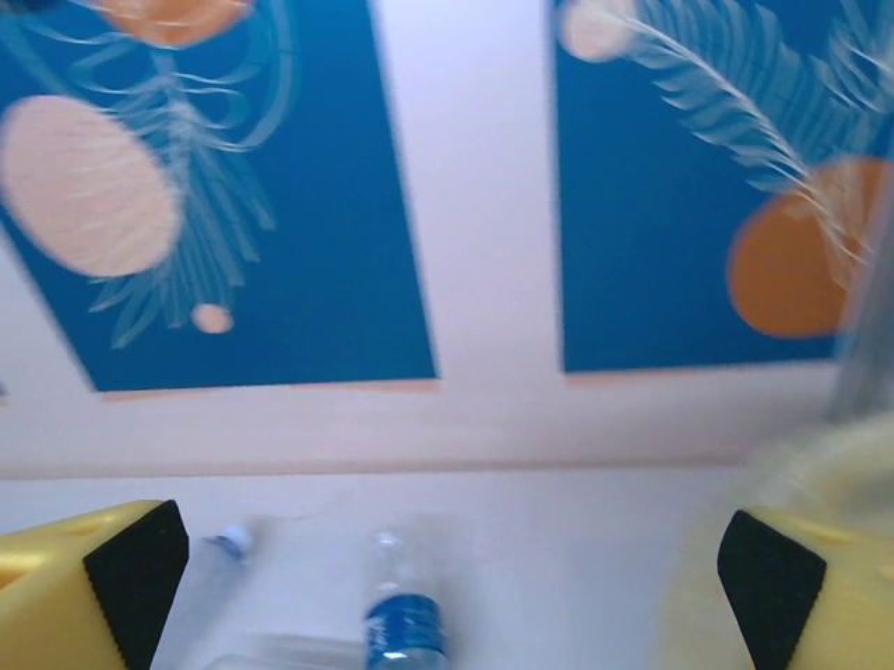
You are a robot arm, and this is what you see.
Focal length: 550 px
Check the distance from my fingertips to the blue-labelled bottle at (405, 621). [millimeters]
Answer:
about 374 mm
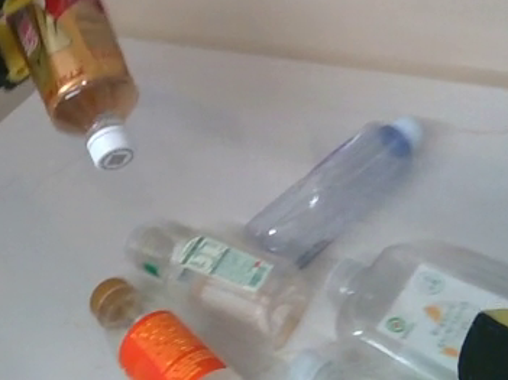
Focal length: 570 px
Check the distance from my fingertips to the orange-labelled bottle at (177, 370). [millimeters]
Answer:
about 314 mm
